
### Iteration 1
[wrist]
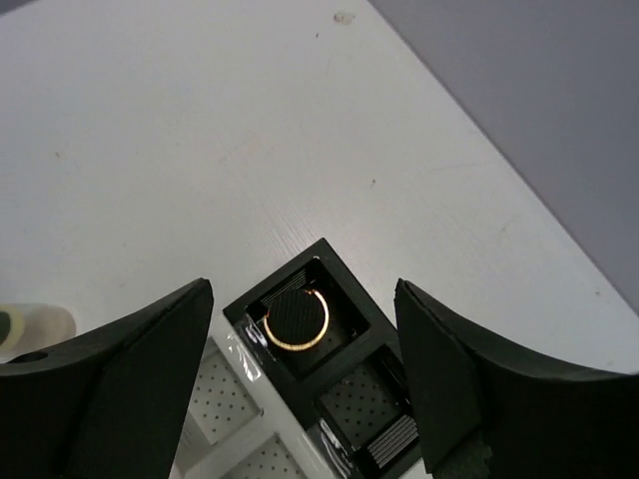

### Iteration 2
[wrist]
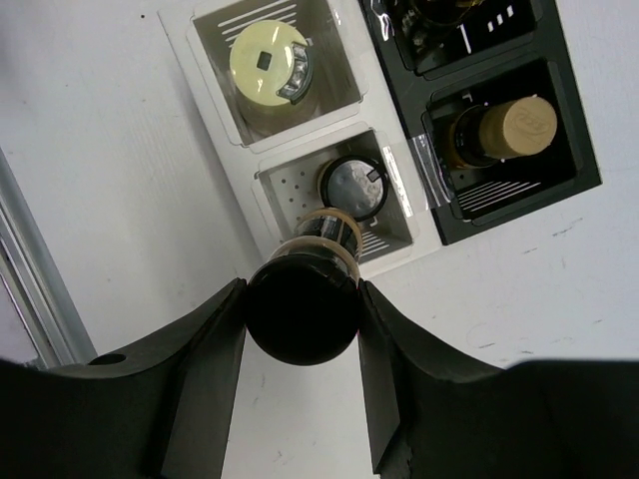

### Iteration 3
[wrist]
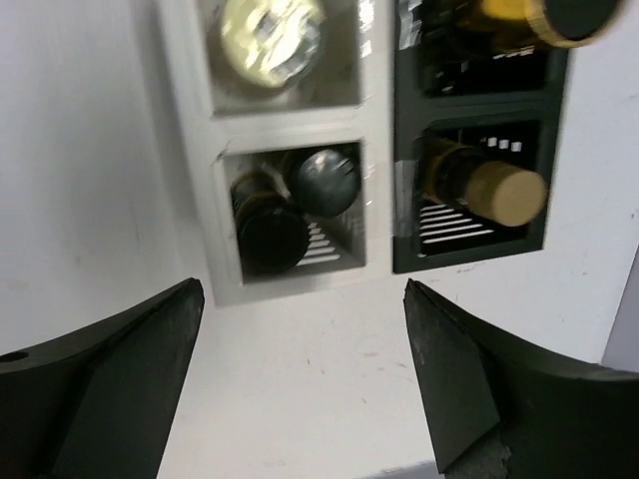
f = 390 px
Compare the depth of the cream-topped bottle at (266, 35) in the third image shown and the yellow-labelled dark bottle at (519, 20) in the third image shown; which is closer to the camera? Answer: yellow-labelled dark bottle
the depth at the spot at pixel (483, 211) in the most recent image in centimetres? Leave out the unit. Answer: 19.2
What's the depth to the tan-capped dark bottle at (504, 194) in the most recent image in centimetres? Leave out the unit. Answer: 18.2
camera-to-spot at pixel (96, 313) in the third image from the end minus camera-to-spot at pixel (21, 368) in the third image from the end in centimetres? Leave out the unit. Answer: 38.3
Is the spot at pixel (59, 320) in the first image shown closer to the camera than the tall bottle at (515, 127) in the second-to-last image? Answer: no
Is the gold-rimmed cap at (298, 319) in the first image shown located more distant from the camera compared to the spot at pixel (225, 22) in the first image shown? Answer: no
